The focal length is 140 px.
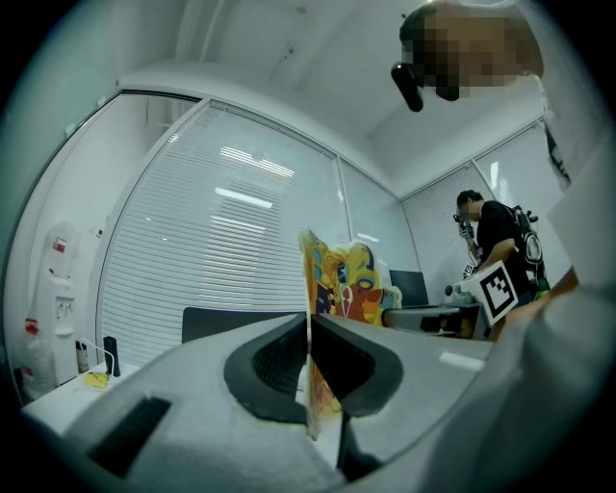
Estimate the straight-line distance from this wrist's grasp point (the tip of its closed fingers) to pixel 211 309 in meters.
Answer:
0.503

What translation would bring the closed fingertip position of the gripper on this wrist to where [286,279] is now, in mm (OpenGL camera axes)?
(-108, -114, -552)

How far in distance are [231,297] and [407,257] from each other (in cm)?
169.8

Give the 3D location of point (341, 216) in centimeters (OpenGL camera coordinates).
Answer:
(24.4, 20.2, -103.4)

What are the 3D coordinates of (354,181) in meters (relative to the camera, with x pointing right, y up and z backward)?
(0.464, 0.619, -1.339)

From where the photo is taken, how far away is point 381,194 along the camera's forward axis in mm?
1608

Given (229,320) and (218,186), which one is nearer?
(229,320)

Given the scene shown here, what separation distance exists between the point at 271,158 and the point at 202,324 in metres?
0.979

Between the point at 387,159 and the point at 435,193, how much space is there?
1.063 metres

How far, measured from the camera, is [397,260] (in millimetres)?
1285

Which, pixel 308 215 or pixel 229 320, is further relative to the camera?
pixel 308 215

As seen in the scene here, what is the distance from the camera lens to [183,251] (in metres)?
0.464

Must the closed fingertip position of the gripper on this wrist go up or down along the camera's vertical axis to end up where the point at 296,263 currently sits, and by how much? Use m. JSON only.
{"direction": "down", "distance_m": 0.045}

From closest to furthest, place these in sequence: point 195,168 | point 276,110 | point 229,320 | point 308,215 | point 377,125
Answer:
point 229,320 < point 195,168 < point 308,215 < point 276,110 < point 377,125

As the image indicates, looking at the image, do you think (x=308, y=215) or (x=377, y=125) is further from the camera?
(x=377, y=125)

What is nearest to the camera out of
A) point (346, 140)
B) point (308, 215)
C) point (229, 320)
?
point (229, 320)

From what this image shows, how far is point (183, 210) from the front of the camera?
1.643 feet

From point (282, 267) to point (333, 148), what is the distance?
1.322 metres

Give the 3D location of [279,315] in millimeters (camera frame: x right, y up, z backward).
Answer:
(-115, -292, -551)

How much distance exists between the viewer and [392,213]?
1585mm

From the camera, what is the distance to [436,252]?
4.611 feet

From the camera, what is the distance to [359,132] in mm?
2117

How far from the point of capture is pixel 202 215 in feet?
1.791

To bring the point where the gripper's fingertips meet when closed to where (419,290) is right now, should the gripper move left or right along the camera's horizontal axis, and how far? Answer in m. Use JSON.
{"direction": "right", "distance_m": 0.925}

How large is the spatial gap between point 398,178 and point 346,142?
3.299 feet

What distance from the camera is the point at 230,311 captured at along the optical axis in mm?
460

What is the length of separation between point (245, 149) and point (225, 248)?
0.654 meters
